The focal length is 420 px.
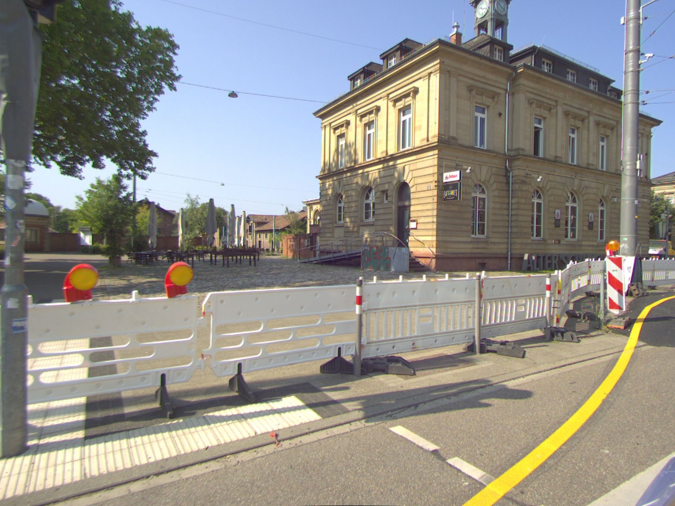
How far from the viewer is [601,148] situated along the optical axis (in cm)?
2530

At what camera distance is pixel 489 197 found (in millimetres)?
21433

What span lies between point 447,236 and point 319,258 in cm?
955

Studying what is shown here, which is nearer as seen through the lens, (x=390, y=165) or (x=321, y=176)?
(x=390, y=165)

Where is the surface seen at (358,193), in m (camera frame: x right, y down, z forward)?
(1.30, -3.47, 25.39)

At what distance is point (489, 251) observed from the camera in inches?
833

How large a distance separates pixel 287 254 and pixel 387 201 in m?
15.6

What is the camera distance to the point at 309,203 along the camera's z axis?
43.6 metres

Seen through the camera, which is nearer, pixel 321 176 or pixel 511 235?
pixel 511 235

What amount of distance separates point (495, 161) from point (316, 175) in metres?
13.0

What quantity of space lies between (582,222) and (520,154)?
21.8 ft

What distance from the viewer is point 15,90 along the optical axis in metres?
2.71

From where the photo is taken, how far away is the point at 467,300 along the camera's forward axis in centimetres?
605

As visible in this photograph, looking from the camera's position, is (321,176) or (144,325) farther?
(321,176)

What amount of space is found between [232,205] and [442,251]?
1936 cm

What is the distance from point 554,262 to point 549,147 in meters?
6.16

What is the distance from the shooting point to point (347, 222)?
2653cm

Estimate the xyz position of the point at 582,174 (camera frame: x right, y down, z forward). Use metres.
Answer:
(14.49, -4.47, 24.16)

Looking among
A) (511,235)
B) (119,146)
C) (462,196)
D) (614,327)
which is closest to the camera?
(614,327)

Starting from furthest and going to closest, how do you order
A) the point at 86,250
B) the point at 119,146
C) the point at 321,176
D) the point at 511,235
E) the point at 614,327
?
the point at 86,250 > the point at 321,176 > the point at 119,146 > the point at 511,235 > the point at 614,327

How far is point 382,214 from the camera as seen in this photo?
76.3ft

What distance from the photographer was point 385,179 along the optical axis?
904 inches

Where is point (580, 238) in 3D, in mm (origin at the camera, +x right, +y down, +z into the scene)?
(14604, -834, 24645)
